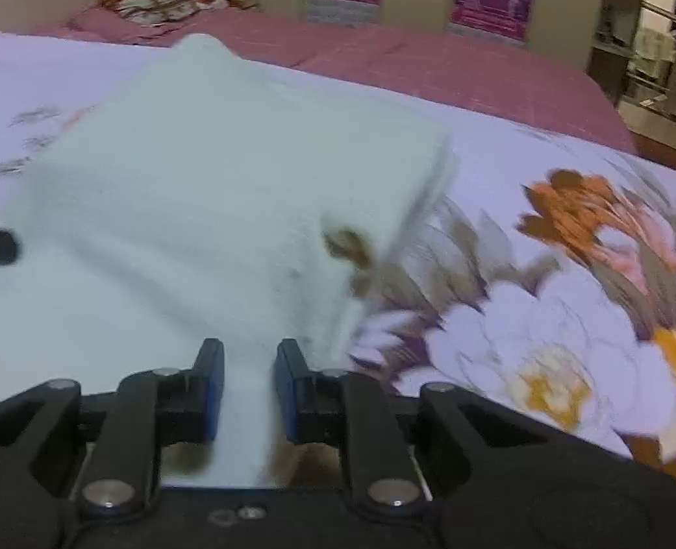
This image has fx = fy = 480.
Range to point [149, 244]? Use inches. ~6.4 in
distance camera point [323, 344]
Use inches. ~6.1 in
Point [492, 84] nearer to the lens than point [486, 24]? Yes
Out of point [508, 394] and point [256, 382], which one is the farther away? Point [508, 394]
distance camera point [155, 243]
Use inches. ~6.4 in
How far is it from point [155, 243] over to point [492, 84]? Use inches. ~51.9 in
